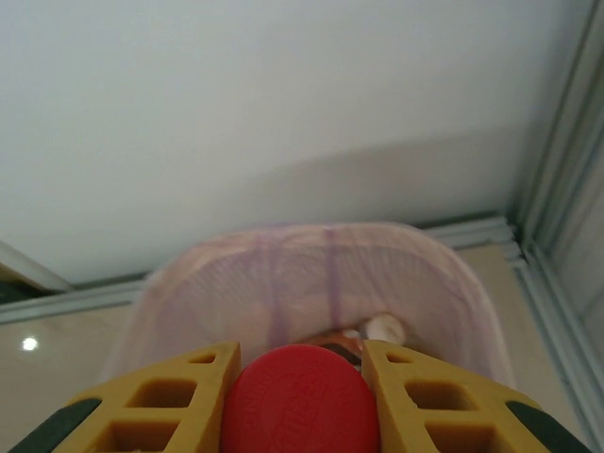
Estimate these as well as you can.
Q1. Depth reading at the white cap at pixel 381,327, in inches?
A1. 13.4

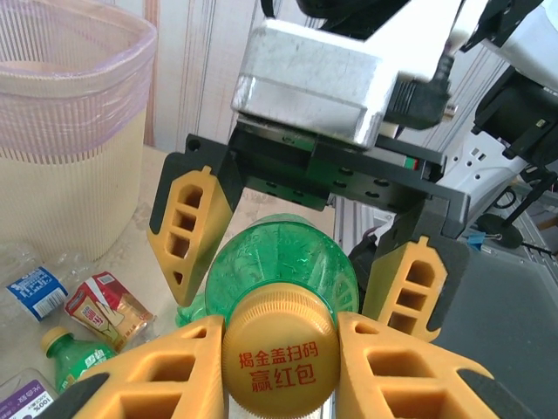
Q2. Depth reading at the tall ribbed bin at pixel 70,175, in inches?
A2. 14.6

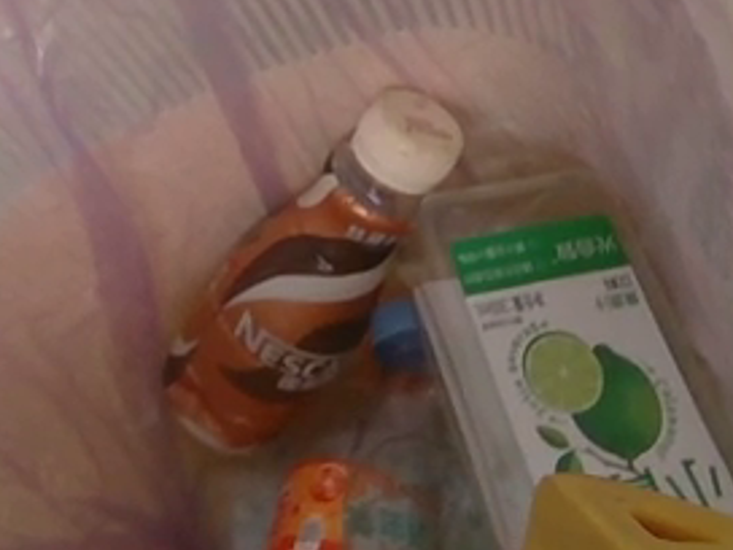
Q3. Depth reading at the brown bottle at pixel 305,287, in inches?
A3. 14.4

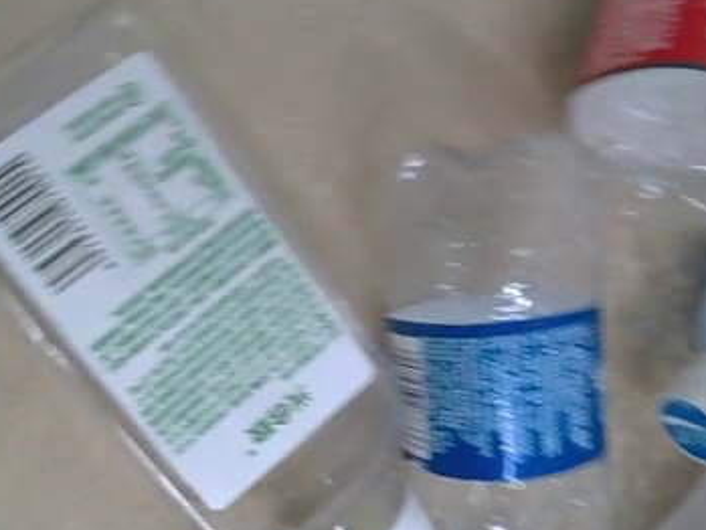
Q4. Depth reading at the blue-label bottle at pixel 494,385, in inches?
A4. 7.7

